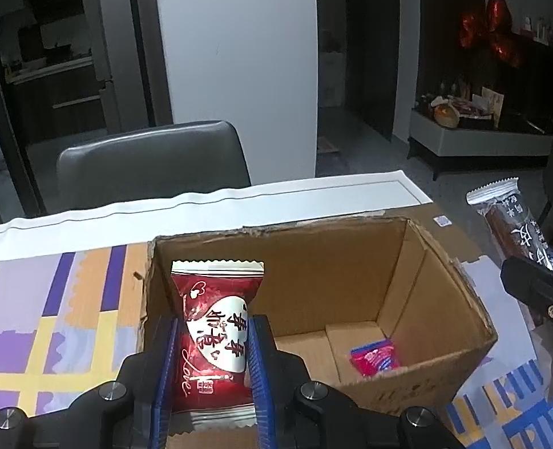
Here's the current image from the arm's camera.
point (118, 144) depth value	61 centimeters.
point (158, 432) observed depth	6 centimeters.
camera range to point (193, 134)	64 centimeters.
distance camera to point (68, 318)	38 centimeters.
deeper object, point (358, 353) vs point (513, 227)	Point (358, 353).
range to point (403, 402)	21 centimeters.
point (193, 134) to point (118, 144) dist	15 centimeters.
